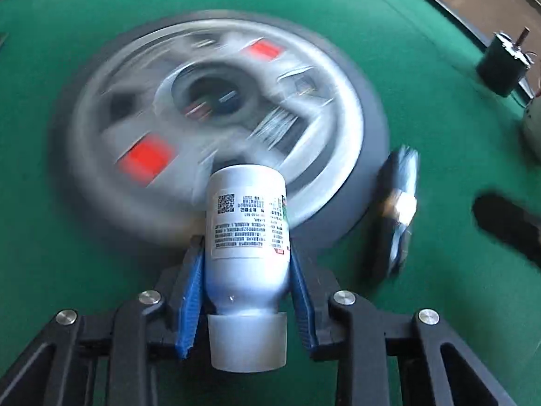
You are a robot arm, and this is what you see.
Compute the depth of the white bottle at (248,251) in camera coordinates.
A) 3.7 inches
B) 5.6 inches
A
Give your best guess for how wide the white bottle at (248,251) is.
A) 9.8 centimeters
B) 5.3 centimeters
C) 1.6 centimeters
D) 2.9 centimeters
D
